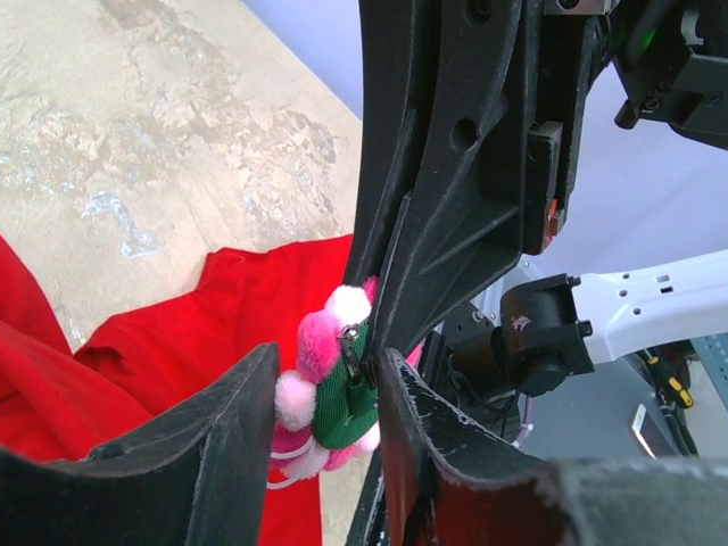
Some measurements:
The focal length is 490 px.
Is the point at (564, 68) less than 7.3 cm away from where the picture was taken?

no

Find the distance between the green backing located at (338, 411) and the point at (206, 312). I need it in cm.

22.3 cm

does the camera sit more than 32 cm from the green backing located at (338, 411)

no

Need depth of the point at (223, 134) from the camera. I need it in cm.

45.4 cm

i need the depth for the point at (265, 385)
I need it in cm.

12.4 cm

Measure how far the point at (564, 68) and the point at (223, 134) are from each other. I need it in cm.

36.0 cm

